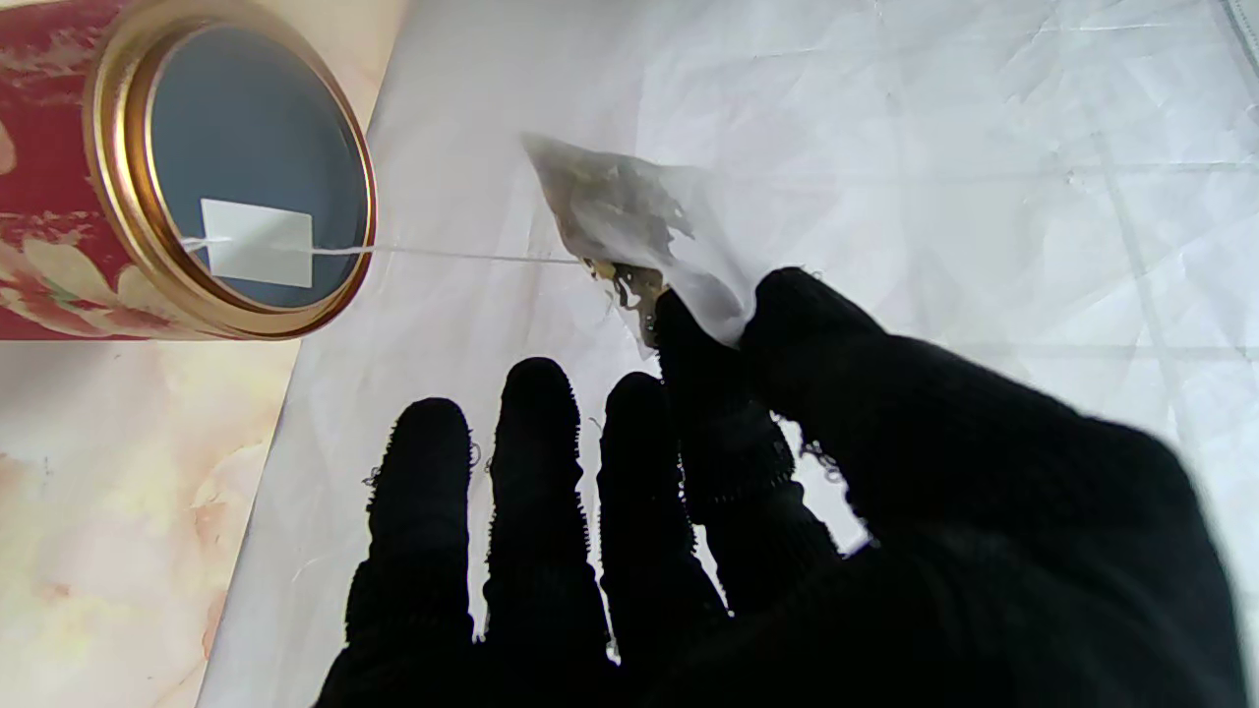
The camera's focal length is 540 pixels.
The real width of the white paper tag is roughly 0.9 inches.
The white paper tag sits 6.3 inches from the camera.
